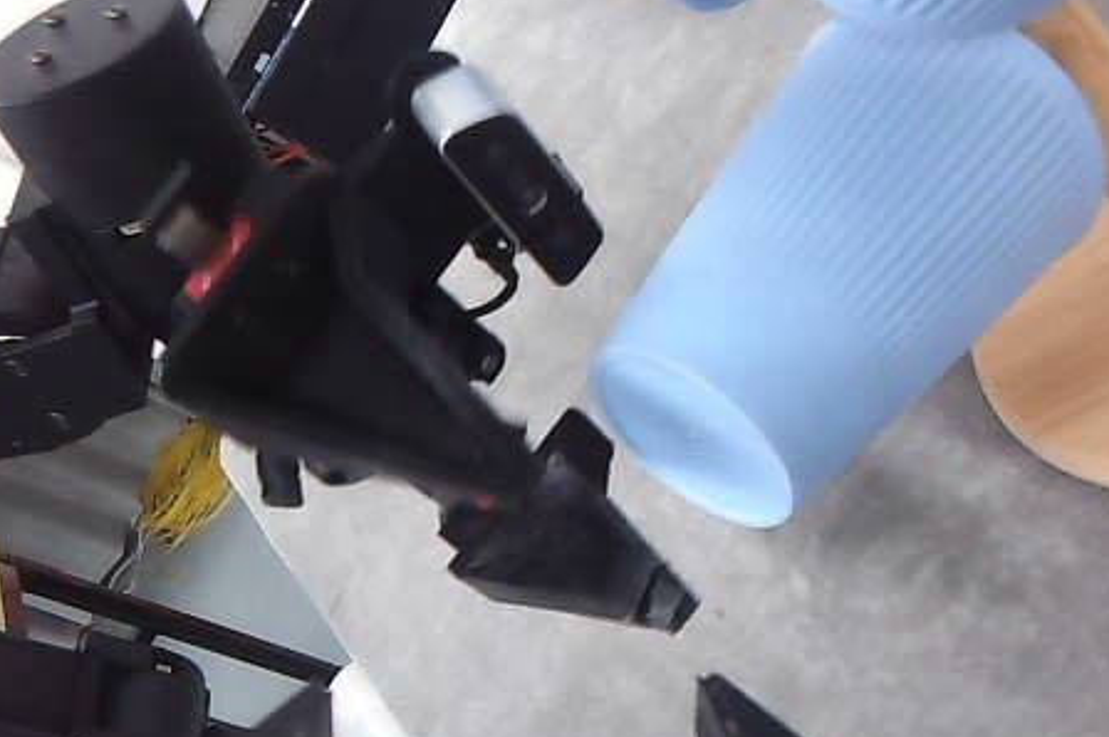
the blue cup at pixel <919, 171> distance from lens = 23.8 cm.
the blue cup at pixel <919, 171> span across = 6.9 cm.
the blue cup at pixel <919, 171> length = 12.7 cm.
